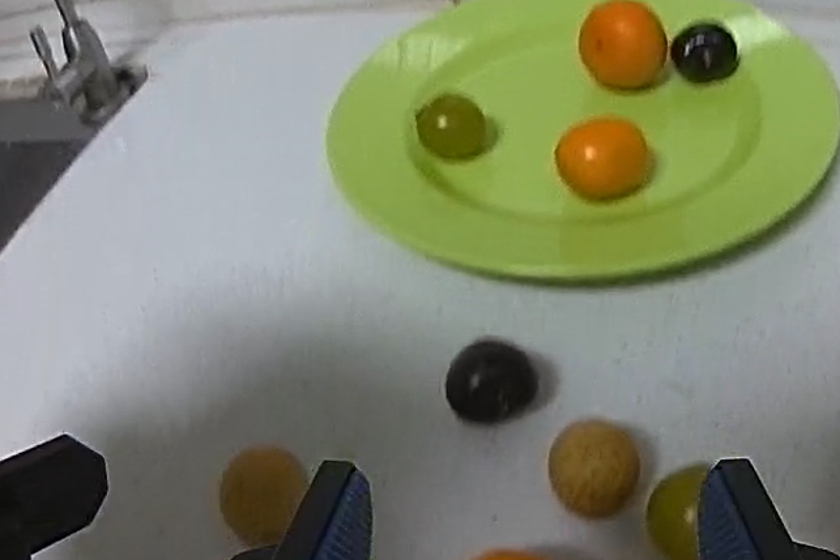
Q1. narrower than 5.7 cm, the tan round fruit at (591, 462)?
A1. yes

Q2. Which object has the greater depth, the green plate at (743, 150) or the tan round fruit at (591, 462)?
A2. green plate

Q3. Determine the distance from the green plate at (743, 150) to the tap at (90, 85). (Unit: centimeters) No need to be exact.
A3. 38

